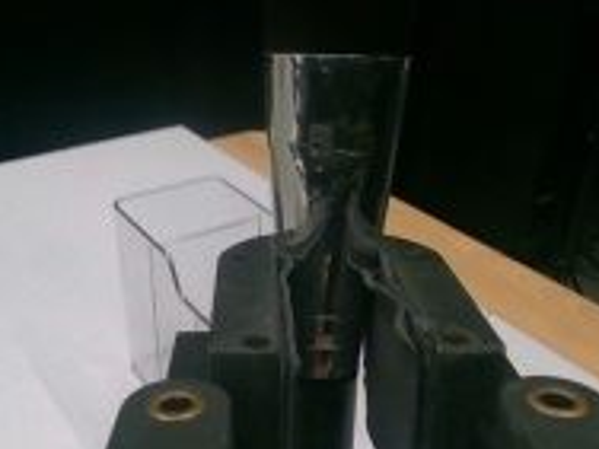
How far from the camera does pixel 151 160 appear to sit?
64.4 centimetres

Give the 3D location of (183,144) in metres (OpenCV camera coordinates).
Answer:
(-0.115, -0.078, 0.681)

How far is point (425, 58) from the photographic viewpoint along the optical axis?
179.2 cm

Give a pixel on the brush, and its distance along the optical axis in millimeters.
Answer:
(342, 27), 75 millimeters

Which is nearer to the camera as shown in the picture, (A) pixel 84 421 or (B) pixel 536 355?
(A) pixel 84 421

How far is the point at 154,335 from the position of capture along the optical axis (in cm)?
33.4

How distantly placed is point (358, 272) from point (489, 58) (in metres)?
1.702

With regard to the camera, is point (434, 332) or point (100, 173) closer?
point (434, 332)

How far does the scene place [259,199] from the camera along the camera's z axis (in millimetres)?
581

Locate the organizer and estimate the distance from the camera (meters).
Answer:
(186, 265), 0.325 meters

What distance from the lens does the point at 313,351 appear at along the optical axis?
0.090 m

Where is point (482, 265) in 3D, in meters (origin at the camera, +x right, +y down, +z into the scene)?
(0.139, 0.032, 0.535)

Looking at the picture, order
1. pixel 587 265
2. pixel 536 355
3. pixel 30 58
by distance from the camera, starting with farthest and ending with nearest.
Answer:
pixel 587 265
pixel 30 58
pixel 536 355

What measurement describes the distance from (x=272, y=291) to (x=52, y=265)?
423 mm

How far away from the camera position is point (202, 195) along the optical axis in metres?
0.358

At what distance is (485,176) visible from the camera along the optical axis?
1793mm

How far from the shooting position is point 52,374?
0.373 m
